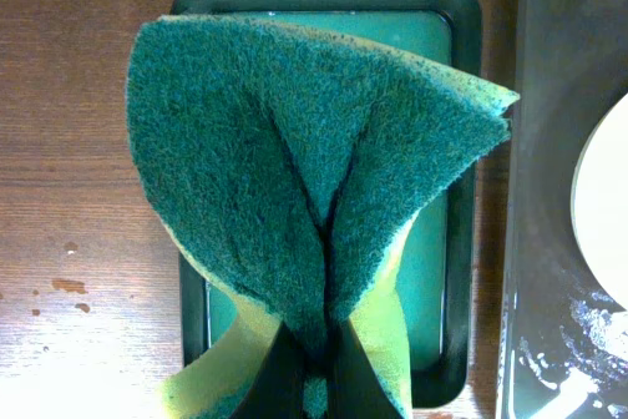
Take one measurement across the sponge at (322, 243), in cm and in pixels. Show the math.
Physical size ≈ 6.6 cm
Edges: (322, 31), (322, 361)
Size in pixels = 361 - 31 = 330 px
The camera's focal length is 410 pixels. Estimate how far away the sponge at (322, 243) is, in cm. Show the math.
Depth = focal length * physical size / size in pixels = 410 * 6.6 / 330 = 8.2 cm
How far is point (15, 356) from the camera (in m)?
0.311
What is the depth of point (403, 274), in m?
0.294
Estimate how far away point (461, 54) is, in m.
0.269
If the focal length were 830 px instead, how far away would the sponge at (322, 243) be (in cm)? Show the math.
Depth = focal length * physical size / size in pixels = 830 * 6.6 / 330 = 16.6 cm
